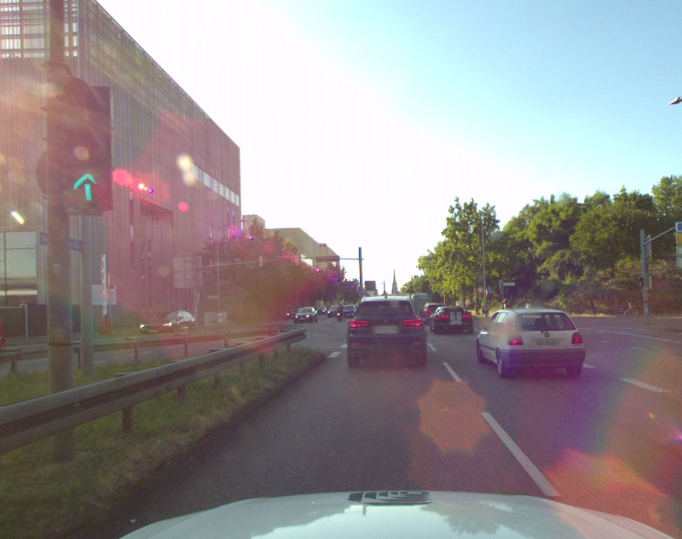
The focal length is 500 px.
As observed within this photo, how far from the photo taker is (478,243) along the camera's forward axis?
48205 millimetres

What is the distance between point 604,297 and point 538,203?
30836 millimetres

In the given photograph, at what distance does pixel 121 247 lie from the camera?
151 ft

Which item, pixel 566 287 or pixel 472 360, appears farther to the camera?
pixel 566 287

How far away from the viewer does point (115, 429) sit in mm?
5507

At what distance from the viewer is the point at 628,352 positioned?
13415mm

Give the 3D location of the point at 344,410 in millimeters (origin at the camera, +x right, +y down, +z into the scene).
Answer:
(85, 2112, 7443)

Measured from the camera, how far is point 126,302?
46.1 meters

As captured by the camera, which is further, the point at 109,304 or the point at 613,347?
the point at 109,304

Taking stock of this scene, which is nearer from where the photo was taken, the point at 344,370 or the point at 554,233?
the point at 344,370

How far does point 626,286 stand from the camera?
44.1 metres

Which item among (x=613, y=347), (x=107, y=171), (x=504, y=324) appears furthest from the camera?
(x=613, y=347)

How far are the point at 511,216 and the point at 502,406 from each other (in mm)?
74555

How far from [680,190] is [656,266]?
24684 millimetres

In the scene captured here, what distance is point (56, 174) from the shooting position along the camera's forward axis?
488cm

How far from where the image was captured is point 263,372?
9.76m

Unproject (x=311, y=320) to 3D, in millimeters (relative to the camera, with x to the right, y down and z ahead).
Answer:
(-2540, 4692, 45939)

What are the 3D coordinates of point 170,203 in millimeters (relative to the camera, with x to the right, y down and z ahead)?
(-18145, -6885, 56366)

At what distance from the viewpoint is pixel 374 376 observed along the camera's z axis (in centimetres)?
1085

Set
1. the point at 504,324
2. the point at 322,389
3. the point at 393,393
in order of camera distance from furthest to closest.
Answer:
the point at 504,324, the point at 322,389, the point at 393,393

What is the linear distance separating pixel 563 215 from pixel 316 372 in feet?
188

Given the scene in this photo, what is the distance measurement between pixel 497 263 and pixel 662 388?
4129 cm

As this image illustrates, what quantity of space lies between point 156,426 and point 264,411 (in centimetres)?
206
